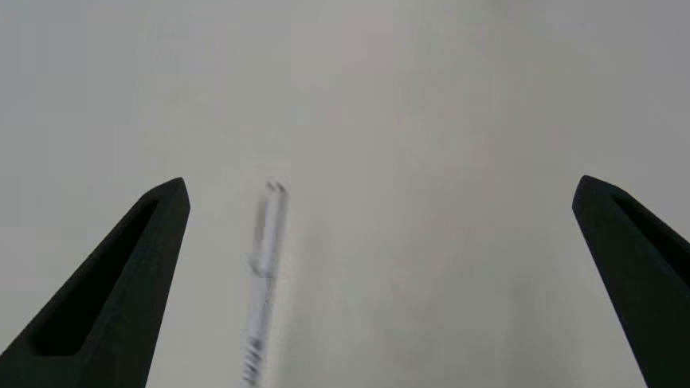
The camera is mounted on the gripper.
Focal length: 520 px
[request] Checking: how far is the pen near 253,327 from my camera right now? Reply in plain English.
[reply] The camera is 26 centimetres from the pen near 253,327.
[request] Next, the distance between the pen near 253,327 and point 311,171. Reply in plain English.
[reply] 9 centimetres or so.
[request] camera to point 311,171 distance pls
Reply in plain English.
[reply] Around 28 centimetres.
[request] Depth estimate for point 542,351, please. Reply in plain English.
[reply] Roughly 24 centimetres.
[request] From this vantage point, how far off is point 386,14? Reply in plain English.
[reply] 32 centimetres, roughly.
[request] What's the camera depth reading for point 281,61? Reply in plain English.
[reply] About 31 centimetres from the camera.
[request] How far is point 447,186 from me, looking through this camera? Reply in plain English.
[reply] About 28 centimetres from the camera.
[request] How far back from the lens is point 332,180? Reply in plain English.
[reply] Depth: 28 centimetres.
